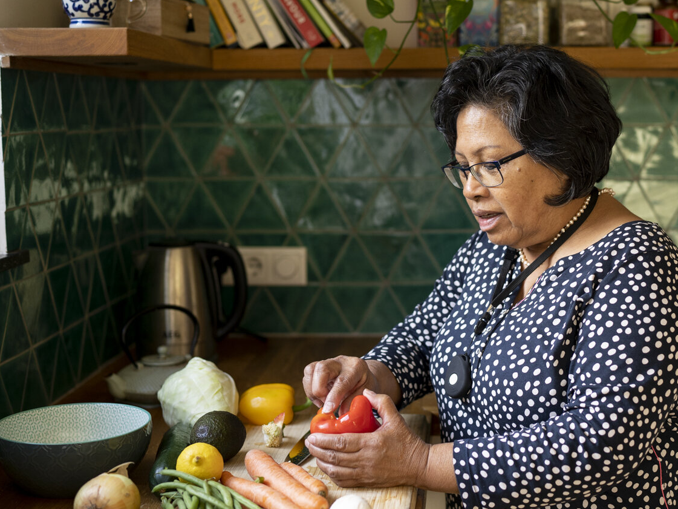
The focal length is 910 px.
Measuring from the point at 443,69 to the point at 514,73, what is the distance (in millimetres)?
729

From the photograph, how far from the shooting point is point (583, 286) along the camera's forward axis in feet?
4.22

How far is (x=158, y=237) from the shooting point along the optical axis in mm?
2361

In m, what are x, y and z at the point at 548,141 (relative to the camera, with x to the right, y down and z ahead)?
(0.30, -0.16, 1.31)

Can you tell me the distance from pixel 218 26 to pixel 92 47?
2.02 ft

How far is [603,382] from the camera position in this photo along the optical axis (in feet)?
3.92

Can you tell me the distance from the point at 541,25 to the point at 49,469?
143cm

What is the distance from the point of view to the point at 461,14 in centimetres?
187

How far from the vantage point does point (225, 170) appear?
232 cm

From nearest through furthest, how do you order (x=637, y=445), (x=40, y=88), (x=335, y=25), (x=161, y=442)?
(x=637, y=445) < (x=161, y=442) < (x=40, y=88) < (x=335, y=25)

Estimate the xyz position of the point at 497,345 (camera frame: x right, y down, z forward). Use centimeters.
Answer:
(24, 14, 138)

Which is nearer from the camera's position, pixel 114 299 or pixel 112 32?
pixel 112 32

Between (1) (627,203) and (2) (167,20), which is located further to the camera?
(1) (627,203)

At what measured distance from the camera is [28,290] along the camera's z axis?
1.68 metres

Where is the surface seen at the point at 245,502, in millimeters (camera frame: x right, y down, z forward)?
(-125, 333, 1232)

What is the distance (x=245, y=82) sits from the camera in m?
2.28

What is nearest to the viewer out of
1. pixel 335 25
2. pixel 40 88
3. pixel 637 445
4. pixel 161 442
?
pixel 637 445

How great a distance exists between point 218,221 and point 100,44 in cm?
87

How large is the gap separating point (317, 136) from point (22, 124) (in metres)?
0.82

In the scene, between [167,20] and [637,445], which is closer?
[637,445]

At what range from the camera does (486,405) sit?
1379 millimetres

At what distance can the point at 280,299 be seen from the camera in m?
2.35

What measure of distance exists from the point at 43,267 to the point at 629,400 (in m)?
1.10
